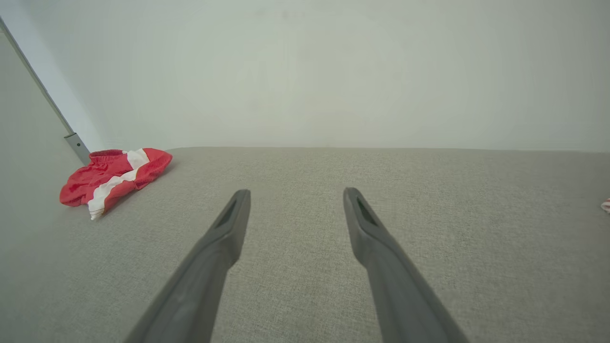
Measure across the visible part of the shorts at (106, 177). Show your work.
True span ~ 18.7 cm
Edges: (66, 205), (149, 148)
Span in pixels = sqrt((149 - 66)**2 + (205 - 148)**2) = 101 px
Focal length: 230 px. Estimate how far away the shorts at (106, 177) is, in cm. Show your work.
Depth = focal length * true span / span in pixels = 230 * 18.7 / 101 = 42.6 cm
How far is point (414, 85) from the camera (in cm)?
49.4
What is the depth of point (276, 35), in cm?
52.8
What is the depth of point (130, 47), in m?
0.666
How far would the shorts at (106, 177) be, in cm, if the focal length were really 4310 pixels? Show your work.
Depth = focal length * true span / span in pixels = 4310 * 18.7 / 101 = 798.0 cm
